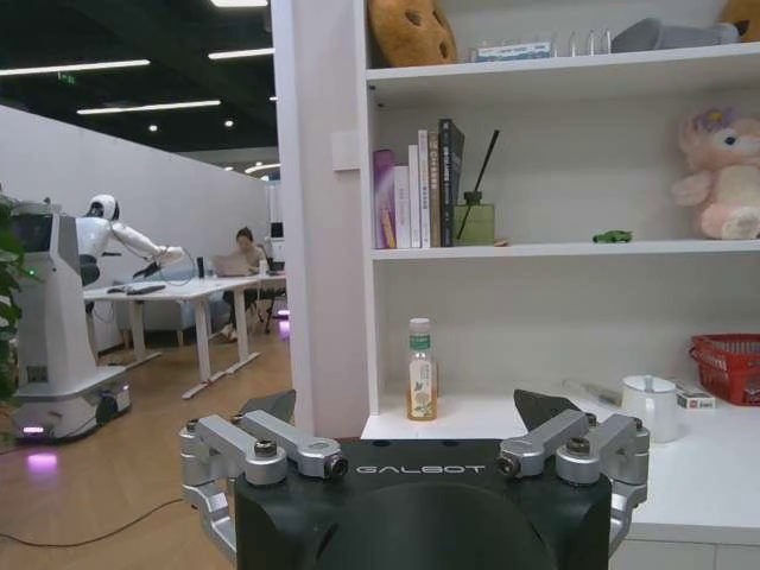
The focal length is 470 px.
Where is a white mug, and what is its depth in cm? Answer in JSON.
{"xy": [650, 400], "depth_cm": 79.7}
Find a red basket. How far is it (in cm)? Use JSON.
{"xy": [727, 359], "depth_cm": 94.5}
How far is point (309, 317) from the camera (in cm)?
121.1
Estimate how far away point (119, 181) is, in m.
4.474
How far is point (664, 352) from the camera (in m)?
1.114
